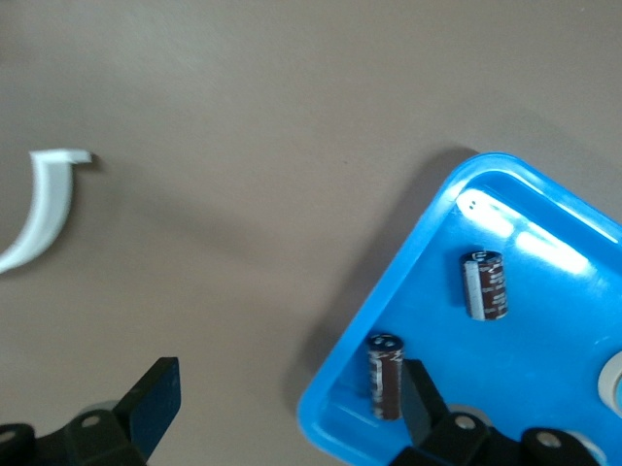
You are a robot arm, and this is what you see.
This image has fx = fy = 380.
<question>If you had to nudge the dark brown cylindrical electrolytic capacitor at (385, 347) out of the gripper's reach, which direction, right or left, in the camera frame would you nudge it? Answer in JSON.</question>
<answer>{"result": "right"}</answer>
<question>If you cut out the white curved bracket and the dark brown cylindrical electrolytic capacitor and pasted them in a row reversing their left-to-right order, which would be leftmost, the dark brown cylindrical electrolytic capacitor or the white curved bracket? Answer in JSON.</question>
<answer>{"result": "the dark brown cylindrical electrolytic capacitor"}</answer>
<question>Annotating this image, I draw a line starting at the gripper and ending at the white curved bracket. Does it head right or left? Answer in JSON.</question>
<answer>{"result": "left"}</answer>
